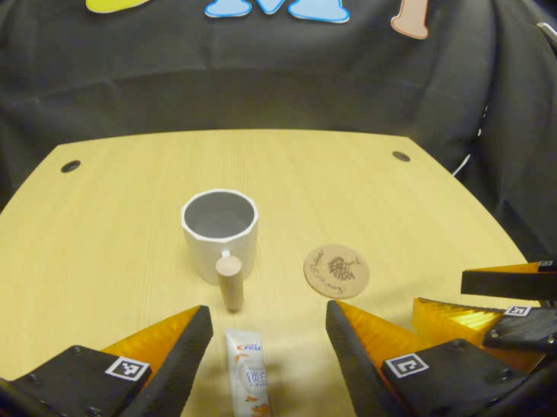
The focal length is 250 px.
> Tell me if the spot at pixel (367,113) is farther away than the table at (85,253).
yes
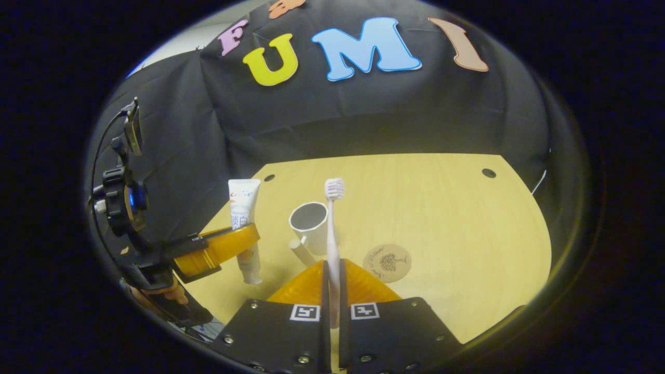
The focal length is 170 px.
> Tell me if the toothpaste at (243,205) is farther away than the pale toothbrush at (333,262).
yes
